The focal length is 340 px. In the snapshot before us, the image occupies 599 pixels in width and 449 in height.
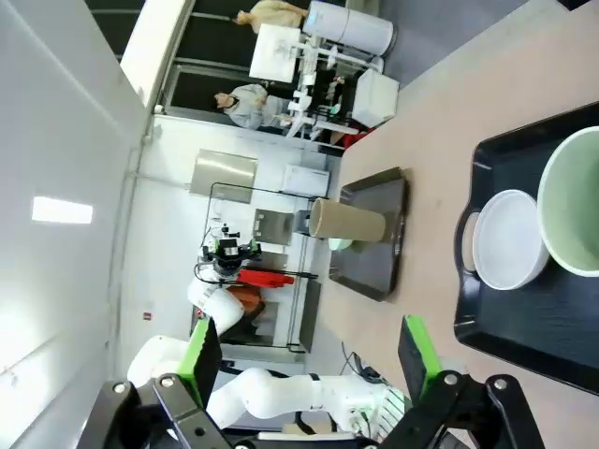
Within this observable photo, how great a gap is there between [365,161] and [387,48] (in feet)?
8.66

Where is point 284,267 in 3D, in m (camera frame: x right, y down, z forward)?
(-0.231, 0.408, 3.883)

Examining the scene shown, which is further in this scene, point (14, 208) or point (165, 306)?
point (165, 306)

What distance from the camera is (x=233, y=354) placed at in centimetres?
377.8

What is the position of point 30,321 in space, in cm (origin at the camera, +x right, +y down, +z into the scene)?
(-176.4, 57.3, 162.8)

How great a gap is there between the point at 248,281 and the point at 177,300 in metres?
0.90

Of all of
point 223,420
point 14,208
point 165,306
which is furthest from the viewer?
point 165,306

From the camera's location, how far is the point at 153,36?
3142 mm

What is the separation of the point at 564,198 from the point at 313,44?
11.052 ft

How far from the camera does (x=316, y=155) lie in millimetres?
3902

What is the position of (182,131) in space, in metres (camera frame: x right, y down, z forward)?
(-1.360, -1.135, 3.537)

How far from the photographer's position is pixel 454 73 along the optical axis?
1883 millimetres

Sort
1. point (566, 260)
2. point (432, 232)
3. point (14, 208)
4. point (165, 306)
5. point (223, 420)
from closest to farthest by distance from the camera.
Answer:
point (566, 260) < point (432, 232) < point (223, 420) < point (14, 208) < point (165, 306)

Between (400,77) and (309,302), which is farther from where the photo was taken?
(309,302)

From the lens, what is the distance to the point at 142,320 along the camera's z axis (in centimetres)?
355.1

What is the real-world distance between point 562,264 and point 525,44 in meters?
0.40

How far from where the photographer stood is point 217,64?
369.0 centimetres

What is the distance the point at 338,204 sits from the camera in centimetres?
72.8

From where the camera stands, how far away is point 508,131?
38.0 cm

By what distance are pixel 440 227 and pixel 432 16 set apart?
8.079 feet

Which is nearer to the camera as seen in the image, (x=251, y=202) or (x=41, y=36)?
(x=41, y=36)

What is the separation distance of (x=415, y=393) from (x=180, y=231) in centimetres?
375.8

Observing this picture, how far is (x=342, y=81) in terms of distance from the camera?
2.96 m
